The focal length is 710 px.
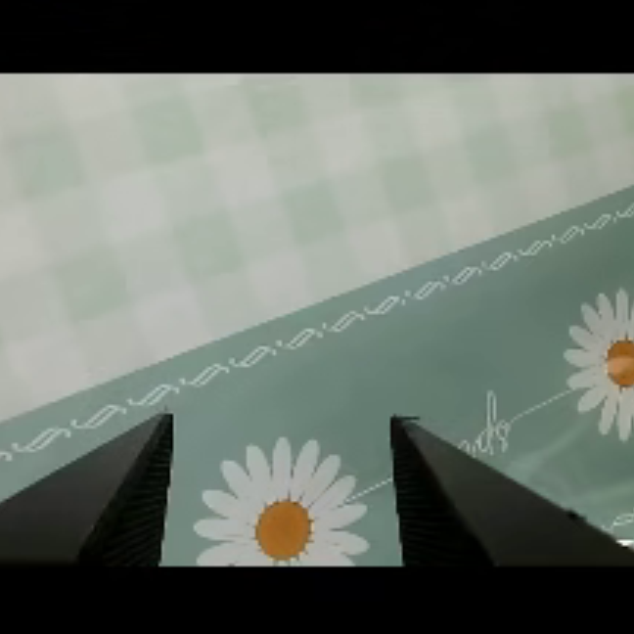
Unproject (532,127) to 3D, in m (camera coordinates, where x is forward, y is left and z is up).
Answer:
(0.550, -0.165, 0.145)

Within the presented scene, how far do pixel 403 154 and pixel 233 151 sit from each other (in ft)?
0.411

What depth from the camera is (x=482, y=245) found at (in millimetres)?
526

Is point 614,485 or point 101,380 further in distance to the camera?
point 614,485

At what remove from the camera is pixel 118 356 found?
0.419m

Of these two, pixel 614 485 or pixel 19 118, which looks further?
pixel 614 485

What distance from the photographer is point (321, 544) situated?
18.14 inches

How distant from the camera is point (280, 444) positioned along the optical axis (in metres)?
0.455

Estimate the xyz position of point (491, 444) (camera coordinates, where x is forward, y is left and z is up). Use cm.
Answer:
(51.7, -12.7, -9.3)

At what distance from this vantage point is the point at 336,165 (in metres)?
0.483

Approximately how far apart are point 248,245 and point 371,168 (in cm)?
10.7

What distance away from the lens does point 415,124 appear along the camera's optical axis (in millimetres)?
510

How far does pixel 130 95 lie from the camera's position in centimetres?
43.3

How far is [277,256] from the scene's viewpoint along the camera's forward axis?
0.463 m

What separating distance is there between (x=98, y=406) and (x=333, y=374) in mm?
153

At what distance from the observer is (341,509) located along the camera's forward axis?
468 mm

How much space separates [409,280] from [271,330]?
0.358 ft

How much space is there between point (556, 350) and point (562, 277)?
0.188 feet

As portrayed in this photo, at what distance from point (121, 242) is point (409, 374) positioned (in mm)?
214

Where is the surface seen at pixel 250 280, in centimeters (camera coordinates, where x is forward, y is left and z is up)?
(45.5, 4.3, 2.4)

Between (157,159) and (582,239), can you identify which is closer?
(157,159)
